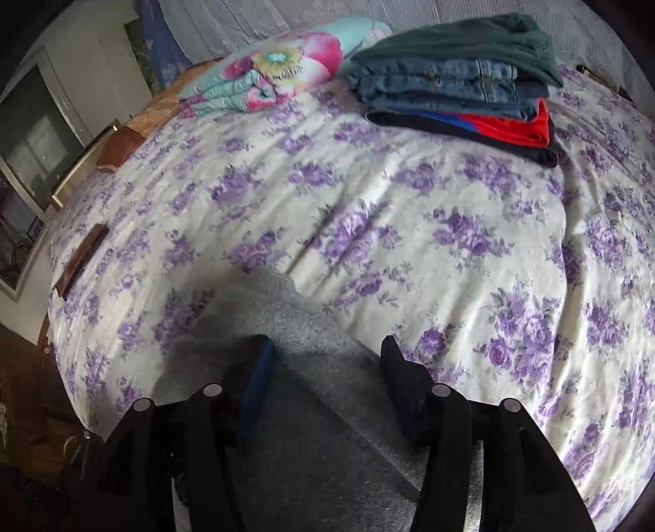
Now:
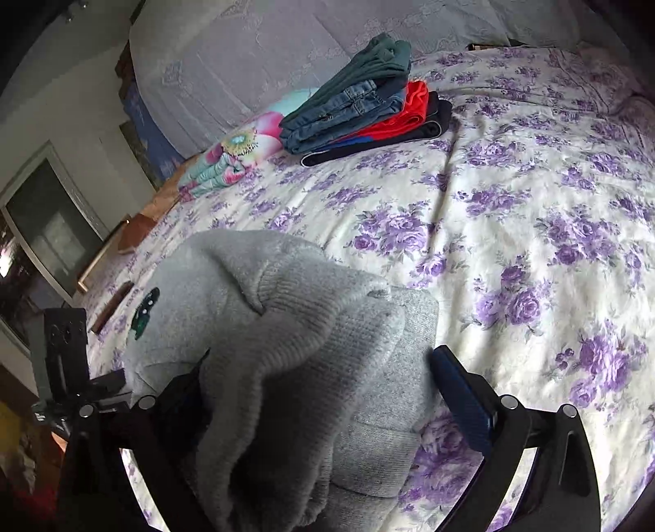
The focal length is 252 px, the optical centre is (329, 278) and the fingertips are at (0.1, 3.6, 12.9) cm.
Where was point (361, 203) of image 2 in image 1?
[494, 267]
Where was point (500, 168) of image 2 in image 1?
[613, 274]
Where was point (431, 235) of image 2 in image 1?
[556, 360]
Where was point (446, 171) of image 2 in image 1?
[569, 246]
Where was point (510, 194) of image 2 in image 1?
[616, 324]
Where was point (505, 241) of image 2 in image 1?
[602, 391]
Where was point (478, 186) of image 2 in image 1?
[597, 296]
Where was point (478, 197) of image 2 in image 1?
[596, 315]
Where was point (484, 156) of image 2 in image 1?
[601, 243]
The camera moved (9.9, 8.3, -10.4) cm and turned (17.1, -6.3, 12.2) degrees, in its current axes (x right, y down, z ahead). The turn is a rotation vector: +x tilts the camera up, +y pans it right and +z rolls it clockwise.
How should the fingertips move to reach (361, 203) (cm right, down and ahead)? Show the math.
Match in image 1: (494, 267)
Lens distortion: too large to triangulate
Estimated depth ≈ 23.9 cm
Right of the camera ≈ 3.1 cm
Down from the camera ≈ -7.4 cm
Offset = (right, down, depth) - fingertips = (3.1, -7.4, 23.9) - (0.1, 3.6, 12.9) = (3.0, -11.0, 11.0) cm
If I closed now, would that point be between the fingertips? no
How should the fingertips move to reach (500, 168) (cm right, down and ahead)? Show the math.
Match in image 1: (613, 274)
Lens distortion: too large to triangulate
Estimated depth ≈ 19.3 cm
Right of the camera ≈ 17.3 cm
Down from the camera ≈ -11.1 cm
Offset = (right, down, depth) - fingertips = (17.3, -11.1, 19.3) - (0.1, 3.6, 12.9) = (17.2, -14.7, 6.4) cm
If I closed now, would that point be between the fingertips? no
